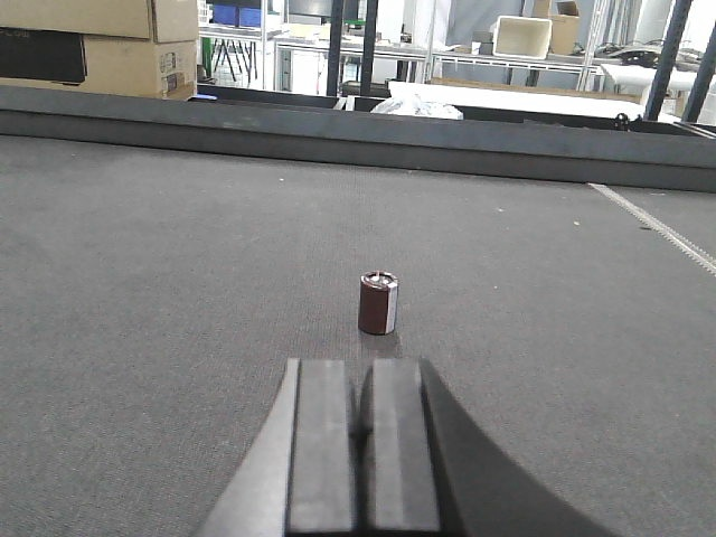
**Question:** How far into the scene is the small dark brown cylinder located at (x=378, y=304), counting from the camera in meters?
**Answer:** Close to 0.411 metres.

**Question:** Find the distance between pixel (x=604, y=217) and the small dark brown cylinder located at (x=378, y=304). Give it in meters.
**Answer:** Somewhere around 0.459 metres.

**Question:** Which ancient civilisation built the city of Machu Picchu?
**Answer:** Machu Picchu was built by the Inca civilisation.

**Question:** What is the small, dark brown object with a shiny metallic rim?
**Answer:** A small cylinder resembling a can

**Question:** Check if pixel (x=604, y=217) is closer to camera than pixel (x=332, y=274). Return a boolean.
**Answer:** false

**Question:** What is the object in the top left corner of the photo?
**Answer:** It is a stack of brown cardboard boxes.

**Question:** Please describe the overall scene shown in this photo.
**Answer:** A flat, dark grey surface with a raised edge along its far side fills most of the view, and a small dark cylindrical object stands on it. The grey jaws of a gripper extend in from the bottom of the photo. Cardboard boxes, metal shelving and assorted items can be seen in the background.

